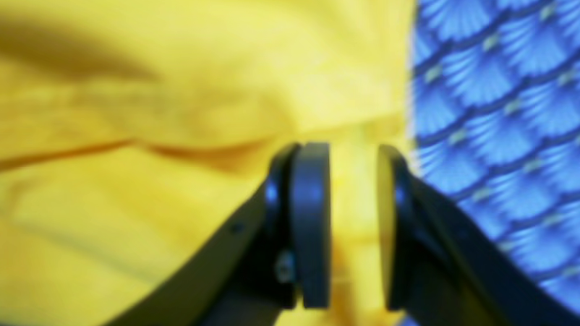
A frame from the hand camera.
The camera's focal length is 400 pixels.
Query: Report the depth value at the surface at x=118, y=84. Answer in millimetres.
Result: 150
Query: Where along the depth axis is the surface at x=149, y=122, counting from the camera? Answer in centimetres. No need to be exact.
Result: 15
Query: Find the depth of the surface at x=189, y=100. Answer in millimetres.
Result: 148
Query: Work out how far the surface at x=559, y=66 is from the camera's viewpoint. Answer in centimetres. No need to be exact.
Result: 15
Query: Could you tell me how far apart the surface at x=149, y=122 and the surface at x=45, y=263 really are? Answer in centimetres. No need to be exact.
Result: 7
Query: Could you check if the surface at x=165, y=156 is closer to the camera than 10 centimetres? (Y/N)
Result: N
